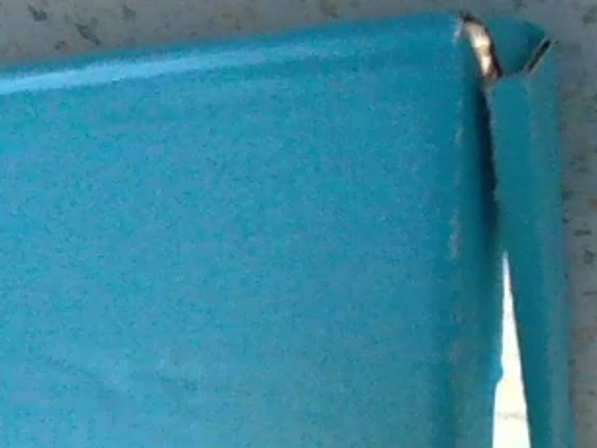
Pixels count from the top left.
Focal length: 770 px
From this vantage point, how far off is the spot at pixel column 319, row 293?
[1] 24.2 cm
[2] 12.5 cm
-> 2
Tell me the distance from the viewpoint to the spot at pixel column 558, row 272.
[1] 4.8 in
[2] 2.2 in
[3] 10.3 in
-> 1
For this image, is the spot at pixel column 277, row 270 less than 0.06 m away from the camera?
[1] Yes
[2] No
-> 2
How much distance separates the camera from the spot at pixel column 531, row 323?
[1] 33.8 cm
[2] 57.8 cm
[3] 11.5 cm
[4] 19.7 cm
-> 3
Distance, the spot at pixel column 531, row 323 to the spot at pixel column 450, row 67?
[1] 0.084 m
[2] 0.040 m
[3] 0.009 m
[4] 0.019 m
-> 2
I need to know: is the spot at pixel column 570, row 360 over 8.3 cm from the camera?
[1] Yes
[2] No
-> 1
